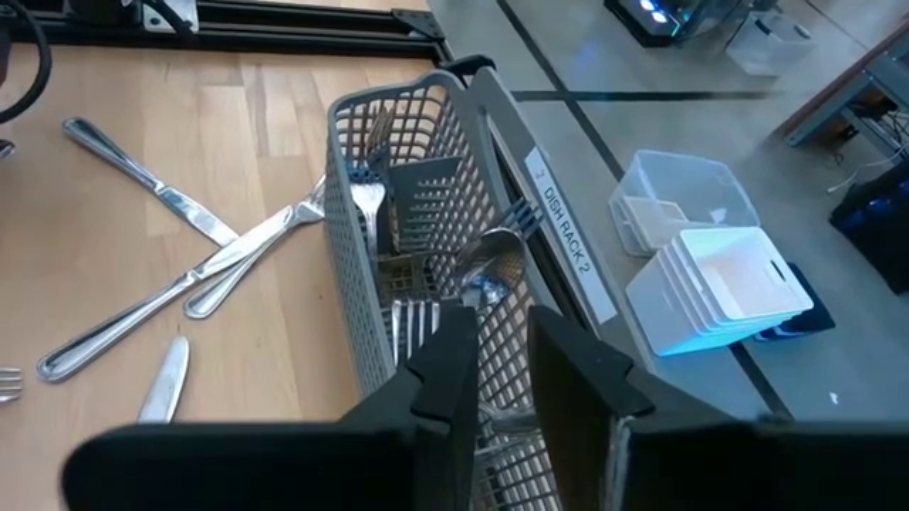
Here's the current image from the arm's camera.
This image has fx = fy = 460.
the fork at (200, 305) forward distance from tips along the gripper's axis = 8.8 inches
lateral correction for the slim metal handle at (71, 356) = left
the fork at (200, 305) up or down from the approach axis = down
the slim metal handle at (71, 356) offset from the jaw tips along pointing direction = 6.7 inches
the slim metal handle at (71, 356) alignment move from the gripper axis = left by 10.6 inches; down by 4.7 inches
